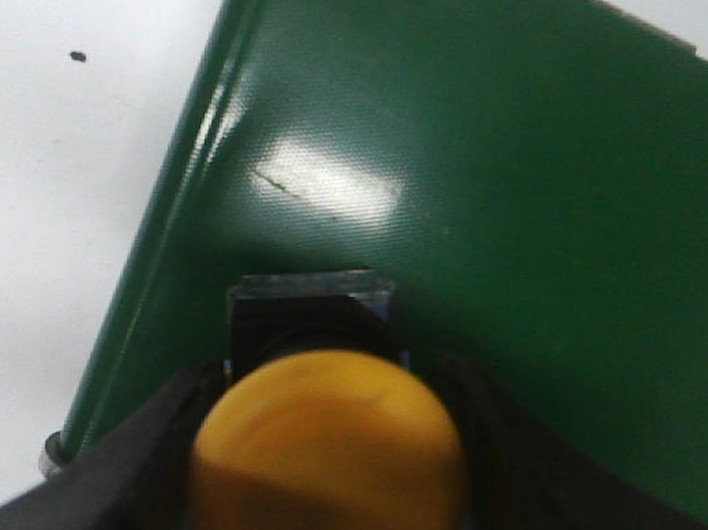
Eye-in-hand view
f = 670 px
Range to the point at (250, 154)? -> 15.5 centimeters
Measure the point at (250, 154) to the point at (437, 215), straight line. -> 4.8 centimeters
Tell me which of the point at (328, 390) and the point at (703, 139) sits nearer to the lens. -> the point at (328, 390)
